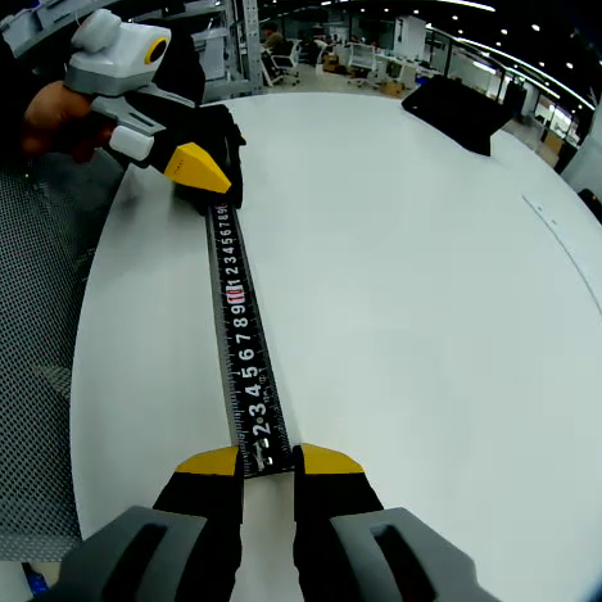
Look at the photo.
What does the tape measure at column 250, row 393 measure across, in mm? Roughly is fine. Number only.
24
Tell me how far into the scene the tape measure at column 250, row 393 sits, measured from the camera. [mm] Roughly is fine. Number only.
124
